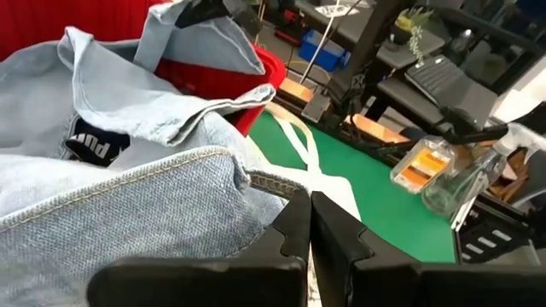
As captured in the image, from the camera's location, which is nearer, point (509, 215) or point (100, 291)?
point (100, 291)

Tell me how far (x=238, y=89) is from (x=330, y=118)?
0.31 metres

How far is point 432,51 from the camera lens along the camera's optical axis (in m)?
1.12

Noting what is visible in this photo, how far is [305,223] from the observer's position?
7.7 cm

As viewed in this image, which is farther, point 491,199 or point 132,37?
point 491,199

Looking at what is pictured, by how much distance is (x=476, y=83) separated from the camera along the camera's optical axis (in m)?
1.20

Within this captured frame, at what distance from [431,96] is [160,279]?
1.08 metres

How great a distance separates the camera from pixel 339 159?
0.70 metres

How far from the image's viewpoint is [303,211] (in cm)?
8.5

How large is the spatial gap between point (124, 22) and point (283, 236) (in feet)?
2.05

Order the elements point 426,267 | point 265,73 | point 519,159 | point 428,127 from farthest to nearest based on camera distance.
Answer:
point 519,159
point 428,127
point 265,73
point 426,267

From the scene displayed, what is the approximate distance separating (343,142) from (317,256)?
2.249ft

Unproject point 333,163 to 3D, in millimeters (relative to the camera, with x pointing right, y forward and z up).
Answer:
(142, 678, -17)

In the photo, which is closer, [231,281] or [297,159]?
[231,281]

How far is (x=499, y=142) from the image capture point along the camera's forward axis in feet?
1.79

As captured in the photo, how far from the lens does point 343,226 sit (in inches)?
2.94

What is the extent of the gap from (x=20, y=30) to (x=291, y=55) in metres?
2.65

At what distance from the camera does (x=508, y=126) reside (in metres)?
0.53

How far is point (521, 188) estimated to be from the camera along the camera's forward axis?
1.08 meters

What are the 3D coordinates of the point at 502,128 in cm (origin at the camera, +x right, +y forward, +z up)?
(45.5, 54.8, 5.6)

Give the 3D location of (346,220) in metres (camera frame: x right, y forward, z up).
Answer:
(0.020, 0.078, -0.018)

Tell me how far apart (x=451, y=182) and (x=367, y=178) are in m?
0.19

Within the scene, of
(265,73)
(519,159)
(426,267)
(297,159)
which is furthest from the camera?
(519,159)
